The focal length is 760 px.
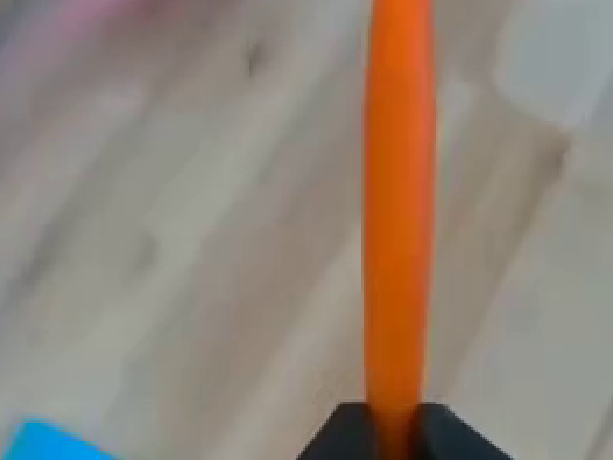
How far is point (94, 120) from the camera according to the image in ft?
0.78

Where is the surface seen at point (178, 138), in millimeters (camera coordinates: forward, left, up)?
(235, 39, 27)

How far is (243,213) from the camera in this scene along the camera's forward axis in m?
0.23

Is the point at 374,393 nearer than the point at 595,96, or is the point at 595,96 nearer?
the point at 374,393

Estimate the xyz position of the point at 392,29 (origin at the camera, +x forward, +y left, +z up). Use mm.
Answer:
(105, -12, 27)

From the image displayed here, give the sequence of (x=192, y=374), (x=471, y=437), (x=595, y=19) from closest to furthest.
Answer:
(x=471, y=437) < (x=192, y=374) < (x=595, y=19)

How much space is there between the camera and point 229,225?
0.23 meters

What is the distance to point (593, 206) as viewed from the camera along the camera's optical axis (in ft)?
0.76

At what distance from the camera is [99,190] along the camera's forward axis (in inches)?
8.96

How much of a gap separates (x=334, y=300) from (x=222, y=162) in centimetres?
5.4

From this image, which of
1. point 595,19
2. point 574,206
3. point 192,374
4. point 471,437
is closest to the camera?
point 471,437

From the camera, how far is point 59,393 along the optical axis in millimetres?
205

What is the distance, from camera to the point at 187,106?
239mm

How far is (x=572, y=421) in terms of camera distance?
0.21m

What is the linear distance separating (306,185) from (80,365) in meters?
0.08

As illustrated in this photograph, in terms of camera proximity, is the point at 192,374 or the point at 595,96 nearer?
the point at 192,374

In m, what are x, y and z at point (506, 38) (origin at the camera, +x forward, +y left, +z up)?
(0.252, -0.066, 0.062)

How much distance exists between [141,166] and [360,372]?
0.294 feet

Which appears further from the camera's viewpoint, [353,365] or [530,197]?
[530,197]

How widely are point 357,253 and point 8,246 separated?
0.331ft

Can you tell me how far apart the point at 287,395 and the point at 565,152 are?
115 millimetres

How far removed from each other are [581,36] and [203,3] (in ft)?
0.41

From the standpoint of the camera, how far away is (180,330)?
0.697 feet
